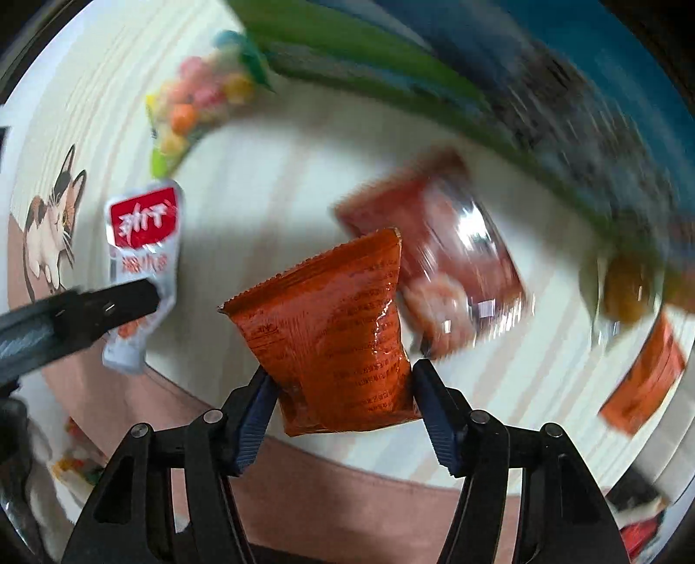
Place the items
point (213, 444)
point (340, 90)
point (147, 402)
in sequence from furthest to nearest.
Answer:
point (147, 402)
point (340, 90)
point (213, 444)

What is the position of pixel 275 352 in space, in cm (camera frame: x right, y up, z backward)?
(-2.6, -2.0, -8.8)

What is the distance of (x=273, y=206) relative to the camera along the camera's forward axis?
0.428 ft

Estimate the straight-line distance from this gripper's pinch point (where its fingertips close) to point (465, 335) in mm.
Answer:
62

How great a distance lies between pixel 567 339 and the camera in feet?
0.424

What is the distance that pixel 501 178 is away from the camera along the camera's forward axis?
11.6 cm

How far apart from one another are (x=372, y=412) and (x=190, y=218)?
145 millimetres

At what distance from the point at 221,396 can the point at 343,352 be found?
0.133m

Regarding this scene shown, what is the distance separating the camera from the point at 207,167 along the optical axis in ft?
0.419

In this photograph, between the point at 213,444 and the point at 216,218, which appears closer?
the point at 213,444

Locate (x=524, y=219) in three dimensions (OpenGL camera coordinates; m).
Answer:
(0.093, 0.039, -0.119)

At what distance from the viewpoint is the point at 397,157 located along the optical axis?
0.119 m

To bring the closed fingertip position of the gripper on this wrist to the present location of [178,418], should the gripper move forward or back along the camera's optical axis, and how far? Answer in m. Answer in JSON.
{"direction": "forward", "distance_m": 0.033}

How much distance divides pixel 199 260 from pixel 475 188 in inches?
6.33

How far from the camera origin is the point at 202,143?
0.410 ft

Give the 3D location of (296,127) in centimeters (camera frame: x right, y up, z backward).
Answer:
(-2.9, 8.7, -12.0)

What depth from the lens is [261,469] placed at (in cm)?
15.9

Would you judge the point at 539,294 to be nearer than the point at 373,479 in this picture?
Yes

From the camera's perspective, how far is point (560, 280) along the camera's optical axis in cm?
12.4

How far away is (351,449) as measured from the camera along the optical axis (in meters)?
0.160

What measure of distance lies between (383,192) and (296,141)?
54mm

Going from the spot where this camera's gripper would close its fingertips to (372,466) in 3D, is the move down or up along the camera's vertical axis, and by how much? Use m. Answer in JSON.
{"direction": "down", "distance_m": 0.088}

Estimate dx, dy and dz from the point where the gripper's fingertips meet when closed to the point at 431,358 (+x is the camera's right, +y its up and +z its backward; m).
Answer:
(0.043, 0.000, -0.011)

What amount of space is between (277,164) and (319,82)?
0.178 ft

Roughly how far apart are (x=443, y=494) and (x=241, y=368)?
19.1 cm

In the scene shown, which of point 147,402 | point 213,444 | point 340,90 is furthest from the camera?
point 147,402
